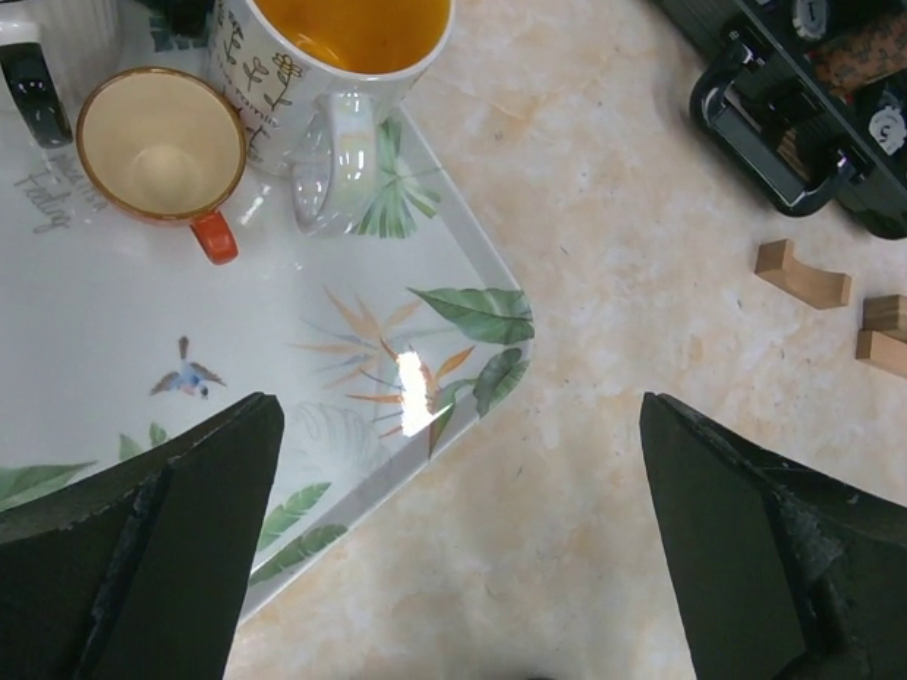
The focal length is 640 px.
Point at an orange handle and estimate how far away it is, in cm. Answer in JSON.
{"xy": [213, 232], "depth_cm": 27.1}
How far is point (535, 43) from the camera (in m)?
0.421
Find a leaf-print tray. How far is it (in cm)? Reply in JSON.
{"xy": [44, 336], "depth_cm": 28.5}
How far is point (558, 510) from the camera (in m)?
0.393
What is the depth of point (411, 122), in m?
0.358
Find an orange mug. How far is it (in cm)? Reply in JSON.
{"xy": [161, 138], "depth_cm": 30.3}
